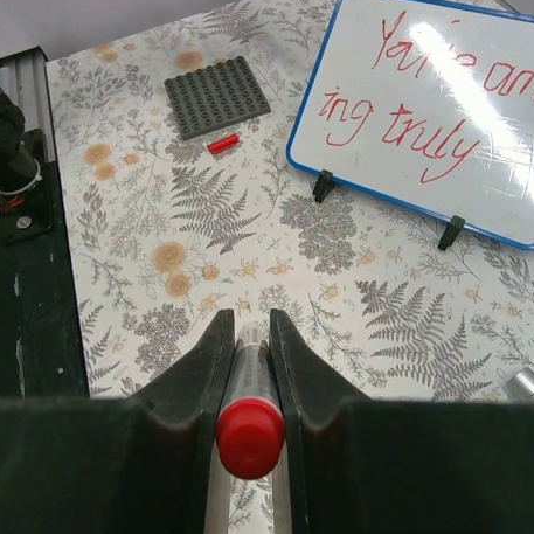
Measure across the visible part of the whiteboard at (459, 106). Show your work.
Physical span: about 20.7 cm
Opposite edges: (422, 210), (494, 11)
Span in the image = sqrt((494 - 422)^2 + (210 - 11)^2) = 212 px
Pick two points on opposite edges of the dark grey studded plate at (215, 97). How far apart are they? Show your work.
Physical span: about 12.6 cm
Opposite edges: (174, 110), (257, 82)
Span in the image = sqrt((257 - 174)^2 + (110 - 82)^2) = 88 px
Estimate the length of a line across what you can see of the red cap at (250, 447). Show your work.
Physical span: about 1.2 cm
Opposite edges: (250, 399), (250, 478)
Span in the image = 478 - 399 = 79 px
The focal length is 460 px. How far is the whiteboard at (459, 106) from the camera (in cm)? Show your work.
Distance from the camera = focal length * physical span / span in the image = 460 * 20.7 / 212 = 44.9 cm
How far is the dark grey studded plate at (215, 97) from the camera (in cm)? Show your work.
Distance from the camera = focal length * physical span / span in the image = 460 * 12.6 / 88 = 65.9 cm
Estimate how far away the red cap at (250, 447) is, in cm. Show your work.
Distance from the camera = focal length * physical span / span in the image = 460 * 1.2 / 79 = 7.0 cm
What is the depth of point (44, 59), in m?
0.786
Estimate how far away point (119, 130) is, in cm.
66.0
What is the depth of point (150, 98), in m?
0.686
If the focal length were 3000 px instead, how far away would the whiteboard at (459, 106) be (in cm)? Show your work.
Distance from the camera = focal length * physical span / span in the image = 3000 * 20.7 / 212 = 292.9 cm
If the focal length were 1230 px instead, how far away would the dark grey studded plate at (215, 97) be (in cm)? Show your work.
Distance from the camera = focal length * physical span / span in the image = 1230 * 12.6 / 88 = 176.1 cm
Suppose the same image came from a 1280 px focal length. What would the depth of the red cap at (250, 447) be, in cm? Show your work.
Distance from the camera = focal length * physical span / span in the image = 1280 * 1.2 / 79 = 19.4 cm
